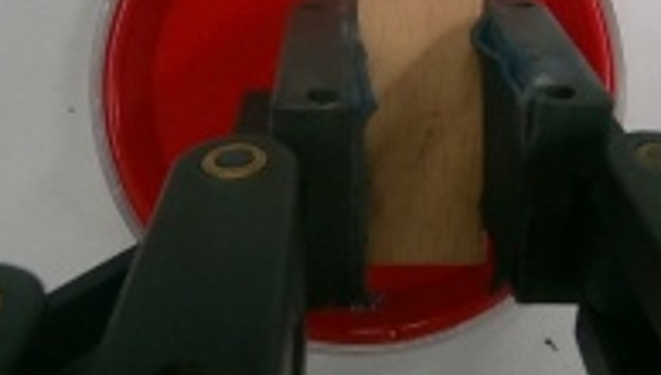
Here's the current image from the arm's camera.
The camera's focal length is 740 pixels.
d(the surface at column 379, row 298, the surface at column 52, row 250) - 6 centimetres
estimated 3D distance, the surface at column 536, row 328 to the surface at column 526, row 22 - 6 centimetres
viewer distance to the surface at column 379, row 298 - 11 centimetres
